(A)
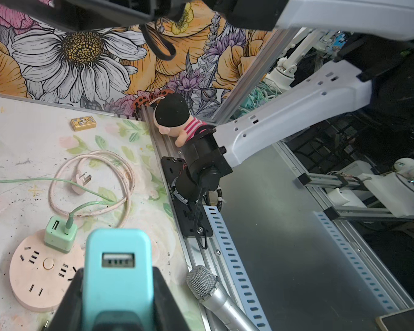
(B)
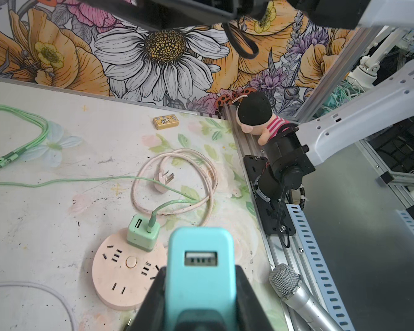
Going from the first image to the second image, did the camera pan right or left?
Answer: left
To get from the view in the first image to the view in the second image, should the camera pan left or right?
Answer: left
